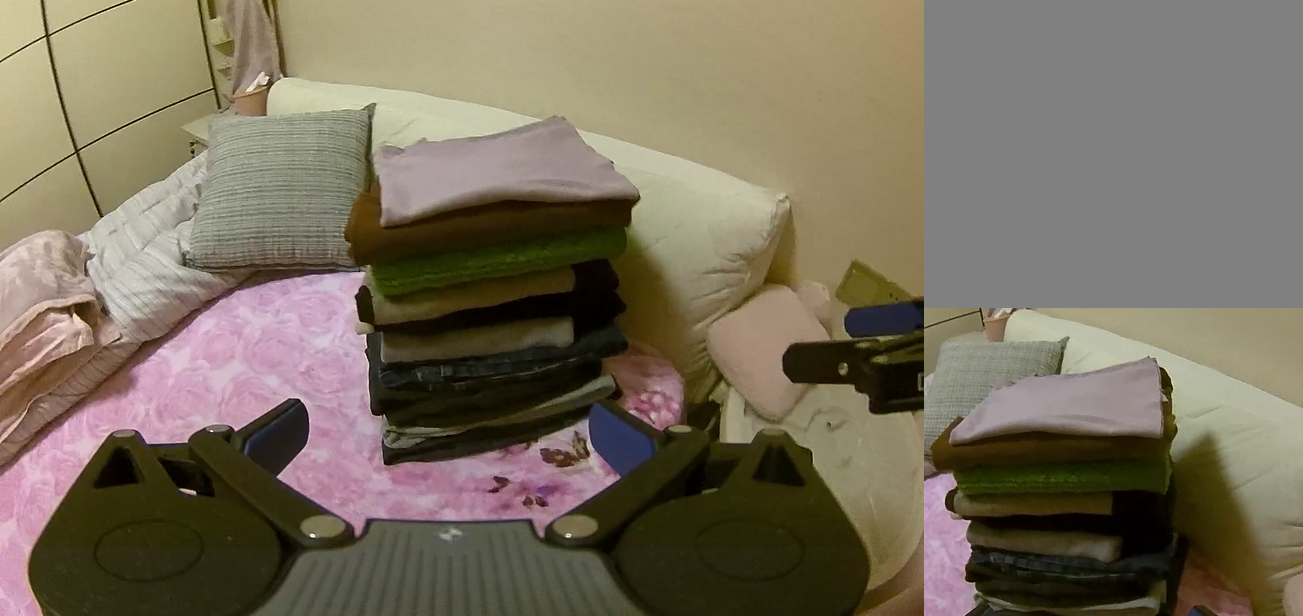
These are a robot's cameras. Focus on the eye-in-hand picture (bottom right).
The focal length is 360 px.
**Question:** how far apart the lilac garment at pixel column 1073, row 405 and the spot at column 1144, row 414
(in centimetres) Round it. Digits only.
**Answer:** 9

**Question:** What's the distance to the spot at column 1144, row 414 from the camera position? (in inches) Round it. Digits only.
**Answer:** 17

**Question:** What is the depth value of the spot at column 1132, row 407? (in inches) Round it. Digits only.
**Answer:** 17

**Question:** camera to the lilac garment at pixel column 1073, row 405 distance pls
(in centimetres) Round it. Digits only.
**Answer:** 45

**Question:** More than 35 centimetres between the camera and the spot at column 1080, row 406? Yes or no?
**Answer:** Yes.

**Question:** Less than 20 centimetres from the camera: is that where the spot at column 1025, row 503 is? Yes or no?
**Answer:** No.

